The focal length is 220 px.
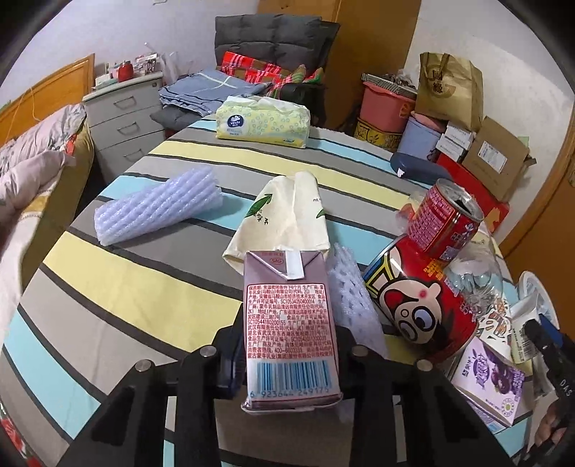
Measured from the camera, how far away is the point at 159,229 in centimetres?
16.2

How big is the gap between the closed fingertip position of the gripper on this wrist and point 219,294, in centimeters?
4.3

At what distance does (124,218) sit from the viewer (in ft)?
0.440

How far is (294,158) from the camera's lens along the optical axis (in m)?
0.272

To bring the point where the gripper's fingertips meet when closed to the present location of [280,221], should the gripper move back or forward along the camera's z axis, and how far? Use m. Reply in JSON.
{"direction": "forward", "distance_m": 0.021}

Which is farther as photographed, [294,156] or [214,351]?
[294,156]

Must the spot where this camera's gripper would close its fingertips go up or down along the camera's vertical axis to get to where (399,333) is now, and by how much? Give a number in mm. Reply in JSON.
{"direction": "down", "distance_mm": 24}

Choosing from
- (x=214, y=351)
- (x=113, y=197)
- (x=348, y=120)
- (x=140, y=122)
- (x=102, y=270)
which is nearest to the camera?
(x=214, y=351)

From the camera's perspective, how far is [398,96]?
66.6 centimetres

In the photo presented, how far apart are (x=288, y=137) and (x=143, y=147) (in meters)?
0.944

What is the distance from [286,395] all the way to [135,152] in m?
1.175

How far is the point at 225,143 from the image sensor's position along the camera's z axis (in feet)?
0.906

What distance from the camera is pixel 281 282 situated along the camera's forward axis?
0.092 meters

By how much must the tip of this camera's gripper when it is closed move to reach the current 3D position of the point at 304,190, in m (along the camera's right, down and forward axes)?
(0.013, -0.075, 0.010)

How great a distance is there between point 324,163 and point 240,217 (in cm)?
15.5

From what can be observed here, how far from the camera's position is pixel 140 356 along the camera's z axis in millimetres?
100

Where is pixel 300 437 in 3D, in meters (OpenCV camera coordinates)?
(0.009, 0.100, 0.089)

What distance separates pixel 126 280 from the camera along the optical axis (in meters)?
0.129

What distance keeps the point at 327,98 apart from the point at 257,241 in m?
0.944

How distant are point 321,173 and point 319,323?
0.219 metres

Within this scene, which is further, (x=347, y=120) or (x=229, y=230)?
(x=347, y=120)

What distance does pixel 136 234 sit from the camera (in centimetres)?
14.5

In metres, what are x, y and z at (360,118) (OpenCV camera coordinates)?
(0.365, -0.644, 0.878)

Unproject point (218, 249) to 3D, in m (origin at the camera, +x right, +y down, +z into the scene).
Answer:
(-0.050, -0.002, 0.161)

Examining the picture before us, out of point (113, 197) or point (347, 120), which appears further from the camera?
point (347, 120)

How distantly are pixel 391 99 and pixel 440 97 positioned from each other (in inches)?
8.67

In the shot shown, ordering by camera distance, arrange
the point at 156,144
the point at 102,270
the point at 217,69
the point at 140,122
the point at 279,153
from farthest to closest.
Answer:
the point at 156,144, the point at 140,122, the point at 217,69, the point at 279,153, the point at 102,270
